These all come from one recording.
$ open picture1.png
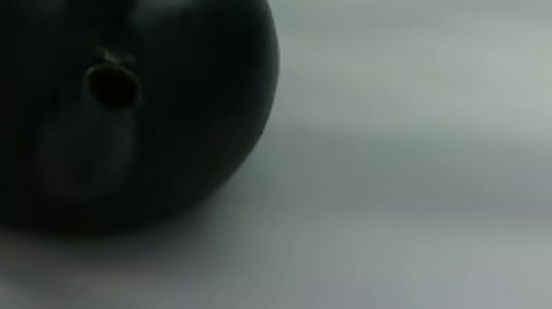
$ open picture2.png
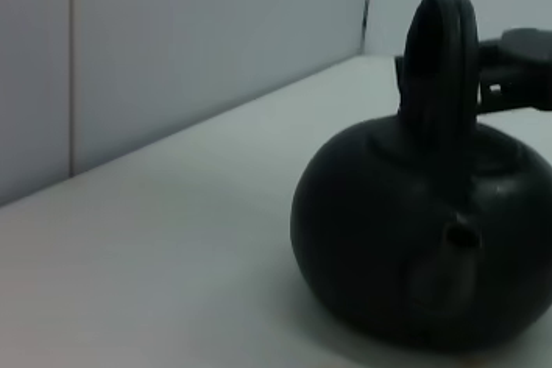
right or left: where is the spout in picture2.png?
right

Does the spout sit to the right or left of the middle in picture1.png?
left

